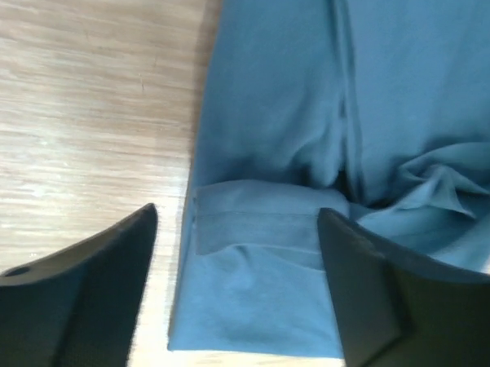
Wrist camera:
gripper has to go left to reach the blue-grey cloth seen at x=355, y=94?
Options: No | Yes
No
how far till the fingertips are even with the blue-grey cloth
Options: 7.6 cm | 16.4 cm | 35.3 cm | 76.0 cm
7.6 cm
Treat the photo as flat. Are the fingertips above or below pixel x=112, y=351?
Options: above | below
above
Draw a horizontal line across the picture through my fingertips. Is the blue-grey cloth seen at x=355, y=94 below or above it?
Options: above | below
above
